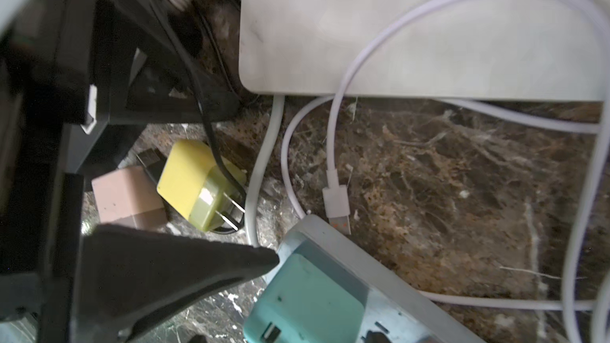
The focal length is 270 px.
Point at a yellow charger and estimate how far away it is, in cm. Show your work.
Position in the image: (200, 193)
Opposite edges: (168, 155), (229, 214)
Span in pixels = √((229 − 168)² + (214 − 155)²) = 85 px
True span ≈ 5.1 cm
Distance = focal length × true span / span in pixels = 270 × 5.1 / 85 = 16.2 cm
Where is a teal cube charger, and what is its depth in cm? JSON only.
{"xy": [305, 317], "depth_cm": 10.6}
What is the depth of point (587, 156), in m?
0.12
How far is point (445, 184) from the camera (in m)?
0.14
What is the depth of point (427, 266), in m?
0.15
